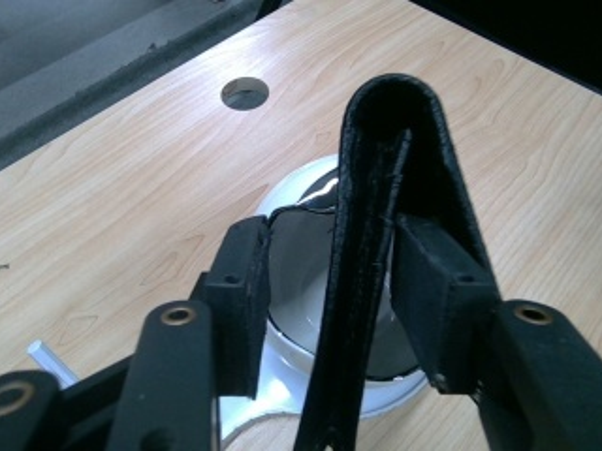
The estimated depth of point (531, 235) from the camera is 33.2 centimetres.
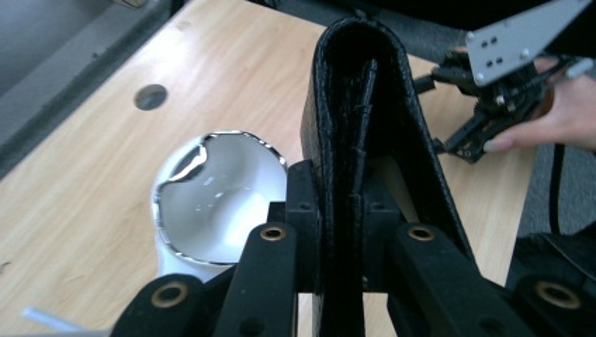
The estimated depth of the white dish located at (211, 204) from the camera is 34.6 centimetres.
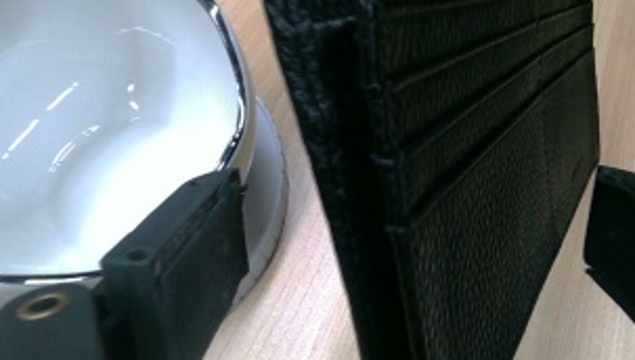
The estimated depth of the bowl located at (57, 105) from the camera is 21.9 centimetres.
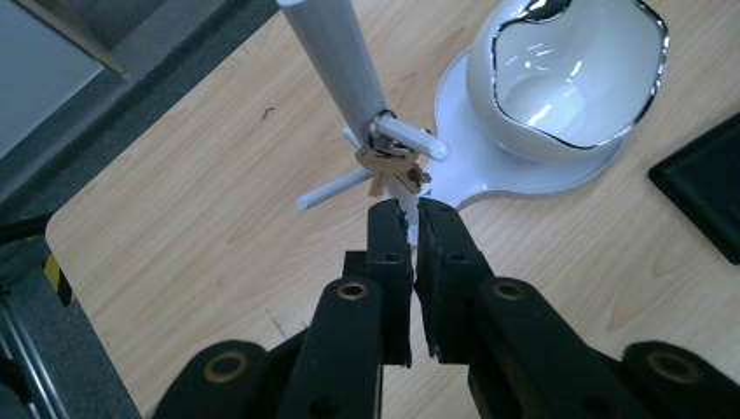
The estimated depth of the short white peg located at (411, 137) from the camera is 14.3 centimetres.
